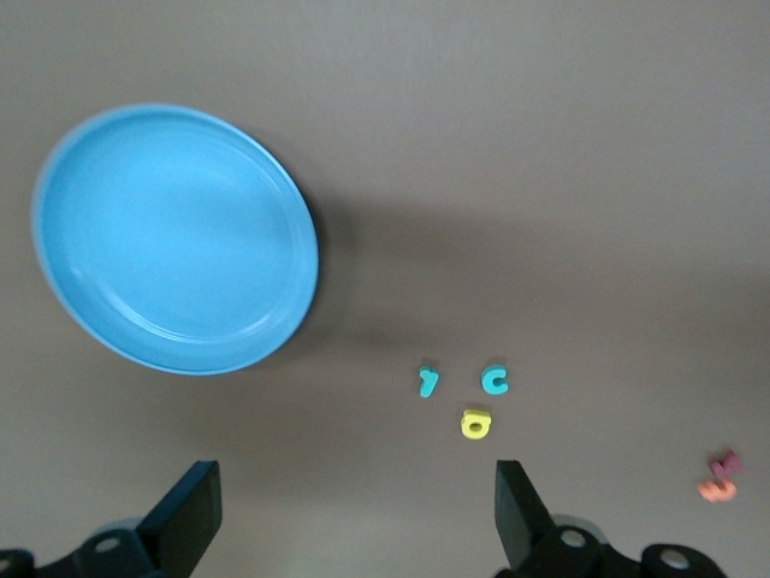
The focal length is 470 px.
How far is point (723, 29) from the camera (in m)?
0.31
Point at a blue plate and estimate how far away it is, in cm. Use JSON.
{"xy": [177, 236], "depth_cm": 35.0}
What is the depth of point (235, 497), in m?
0.44
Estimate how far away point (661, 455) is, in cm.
43.4
